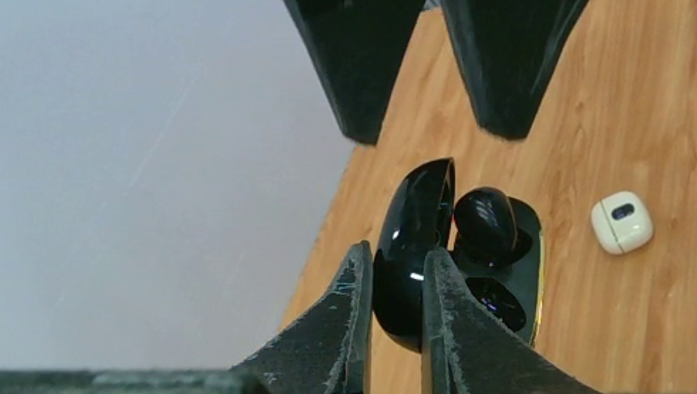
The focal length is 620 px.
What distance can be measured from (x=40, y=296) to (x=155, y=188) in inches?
5.83

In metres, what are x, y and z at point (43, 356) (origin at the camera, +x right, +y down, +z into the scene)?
(-0.269, 0.141, 0.573)

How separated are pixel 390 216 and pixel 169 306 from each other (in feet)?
1.818

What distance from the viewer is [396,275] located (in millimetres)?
136

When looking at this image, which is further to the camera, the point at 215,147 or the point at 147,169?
the point at 215,147

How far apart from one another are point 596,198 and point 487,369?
1.657 feet

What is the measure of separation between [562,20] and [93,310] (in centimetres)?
56.4

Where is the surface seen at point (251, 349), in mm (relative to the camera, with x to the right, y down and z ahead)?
(-109, 173, 717)

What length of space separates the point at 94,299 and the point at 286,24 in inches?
15.93

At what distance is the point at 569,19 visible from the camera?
0.148 meters

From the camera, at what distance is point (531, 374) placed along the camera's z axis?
76 millimetres

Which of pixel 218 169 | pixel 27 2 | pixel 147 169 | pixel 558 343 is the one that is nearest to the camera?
pixel 558 343

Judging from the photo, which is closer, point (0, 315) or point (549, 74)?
point (549, 74)

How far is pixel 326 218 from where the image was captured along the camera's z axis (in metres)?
0.805

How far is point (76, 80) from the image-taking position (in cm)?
61.5

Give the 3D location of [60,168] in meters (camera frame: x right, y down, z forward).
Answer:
(-0.266, -0.027, 0.598)

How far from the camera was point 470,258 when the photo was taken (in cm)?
15.3

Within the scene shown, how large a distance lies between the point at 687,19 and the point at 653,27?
0.034 metres

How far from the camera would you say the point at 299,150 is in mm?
793

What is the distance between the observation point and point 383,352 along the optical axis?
24.13 inches

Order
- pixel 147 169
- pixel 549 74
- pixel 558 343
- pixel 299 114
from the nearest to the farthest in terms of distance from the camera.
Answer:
pixel 549 74
pixel 558 343
pixel 147 169
pixel 299 114

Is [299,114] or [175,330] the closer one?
[175,330]

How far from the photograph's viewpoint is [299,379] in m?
0.075
